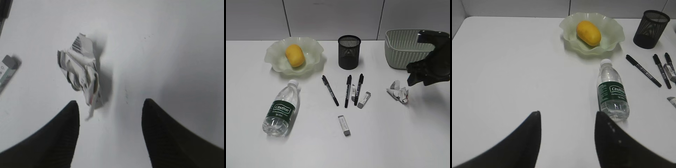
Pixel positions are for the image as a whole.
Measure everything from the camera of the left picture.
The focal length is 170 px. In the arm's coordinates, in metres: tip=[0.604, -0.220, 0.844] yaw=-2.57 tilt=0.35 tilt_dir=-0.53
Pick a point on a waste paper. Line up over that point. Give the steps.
Waste paper: at (81, 75)
Spot straight below the gripper: (119, 95)
Offset right in the picture ≈ -0.039 m
Offset up in the picture ≈ 0.021 m
Picture right, in the arm's axes = (cos(yaw), sin(yaw)) = (cos(-2.57), sin(-2.57)) = (-0.841, -0.541)
Picture up, in the arm's axes = (-sin(yaw), cos(yaw)) = (0.541, -0.841)
Move = offset right × picture right + offset up × picture up = -0.039 × (-0.841, -0.541) + 0.021 × (0.541, -0.841) = (0.044, 0.003) m
New position = tip + move = (0.604, -0.220) + (0.044, 0.003) = (0.648, -0.217) m
Distance to move = √(0.044² + 0.003²) = 0.044 m
Lined up already (within 0.02 m)? 0.044 ≥ 0.02, so no
